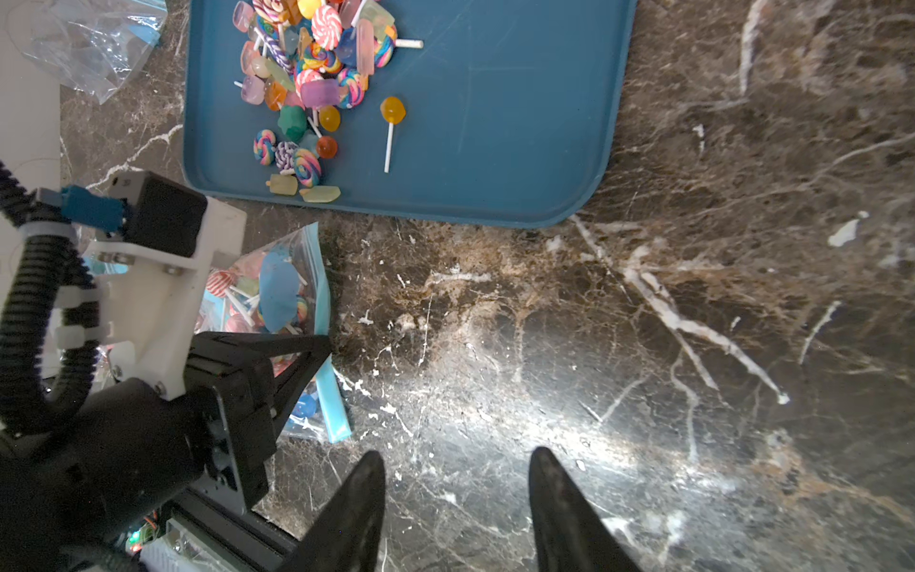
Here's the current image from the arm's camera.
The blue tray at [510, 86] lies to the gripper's right.
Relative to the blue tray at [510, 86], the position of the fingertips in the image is lower.
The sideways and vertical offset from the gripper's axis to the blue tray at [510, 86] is 2.9cm to the right and 10.0cm up.
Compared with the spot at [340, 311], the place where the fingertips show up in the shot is lower.
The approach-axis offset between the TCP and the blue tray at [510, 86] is 14.5cm.
